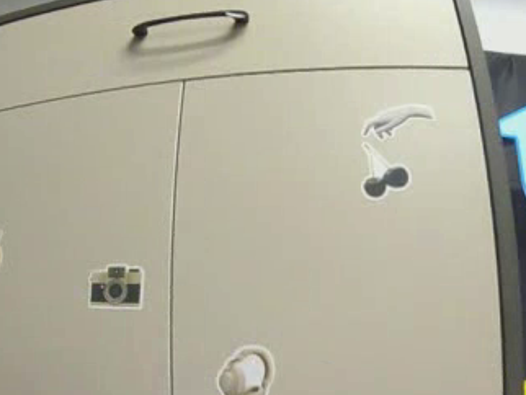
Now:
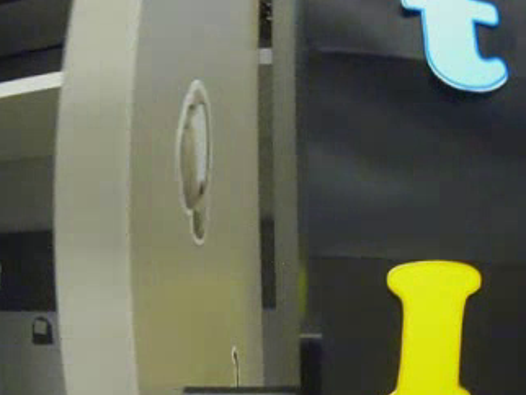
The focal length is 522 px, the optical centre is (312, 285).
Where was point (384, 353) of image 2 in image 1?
out of view
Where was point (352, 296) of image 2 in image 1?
out of view
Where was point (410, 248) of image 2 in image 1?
hidden
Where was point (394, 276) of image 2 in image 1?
hidden
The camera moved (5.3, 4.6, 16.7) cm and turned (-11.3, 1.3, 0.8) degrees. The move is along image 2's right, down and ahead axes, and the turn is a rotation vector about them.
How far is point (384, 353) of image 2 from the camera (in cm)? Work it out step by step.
Same point in image 1: out of view, so can't triangulate
Depth: about 86.5 cm
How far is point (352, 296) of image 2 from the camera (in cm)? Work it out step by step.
Same point in image 1: out of view, so can't triangulate
Depth: about 84.7 cm
